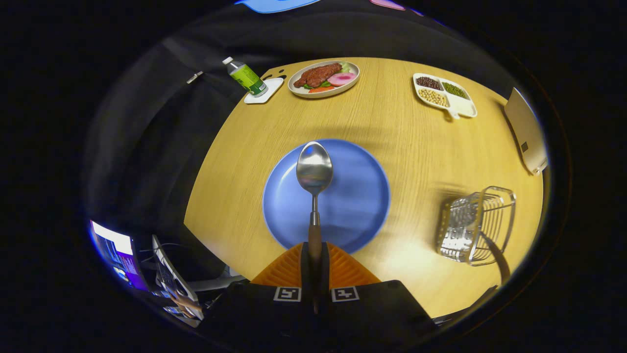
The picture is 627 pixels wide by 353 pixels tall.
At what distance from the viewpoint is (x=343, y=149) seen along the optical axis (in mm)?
255

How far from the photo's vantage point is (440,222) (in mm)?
180

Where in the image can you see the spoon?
(314, 182)

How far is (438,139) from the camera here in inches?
8.66

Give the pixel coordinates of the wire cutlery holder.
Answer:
[474,224]

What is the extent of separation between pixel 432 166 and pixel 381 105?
0.177 metres

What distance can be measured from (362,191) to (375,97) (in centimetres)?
24.6

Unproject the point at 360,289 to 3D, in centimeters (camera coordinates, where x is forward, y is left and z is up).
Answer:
(6.2, -2.2, -6.2)

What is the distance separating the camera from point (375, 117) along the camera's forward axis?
0.274m

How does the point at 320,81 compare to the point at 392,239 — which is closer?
the point at 392,239

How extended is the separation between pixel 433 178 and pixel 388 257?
0.505ft

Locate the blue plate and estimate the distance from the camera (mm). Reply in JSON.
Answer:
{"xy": [357, 206], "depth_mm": 227}

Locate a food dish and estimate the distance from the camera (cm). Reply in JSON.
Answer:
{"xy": [324, 78], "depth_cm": 32.4}

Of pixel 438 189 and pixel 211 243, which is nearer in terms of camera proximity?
pixel 438 189

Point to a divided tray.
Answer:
(445, 94)

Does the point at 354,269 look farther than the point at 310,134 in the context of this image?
No

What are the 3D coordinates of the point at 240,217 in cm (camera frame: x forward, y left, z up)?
(29.0, 15.5, -8.0)

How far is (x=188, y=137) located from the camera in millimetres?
563

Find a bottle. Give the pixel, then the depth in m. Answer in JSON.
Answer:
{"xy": [247, 76], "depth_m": 0.329}

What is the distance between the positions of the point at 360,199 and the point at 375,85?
1.049 feet

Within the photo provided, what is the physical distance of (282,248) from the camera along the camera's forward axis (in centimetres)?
24.4

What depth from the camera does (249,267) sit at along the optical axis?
24.6 centimetres

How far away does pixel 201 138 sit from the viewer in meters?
0.628
